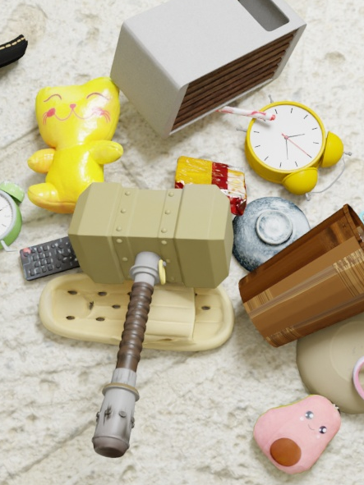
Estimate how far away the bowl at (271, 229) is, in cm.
101.6
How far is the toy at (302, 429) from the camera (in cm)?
95.6
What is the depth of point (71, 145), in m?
0.989
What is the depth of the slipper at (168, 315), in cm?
98.4
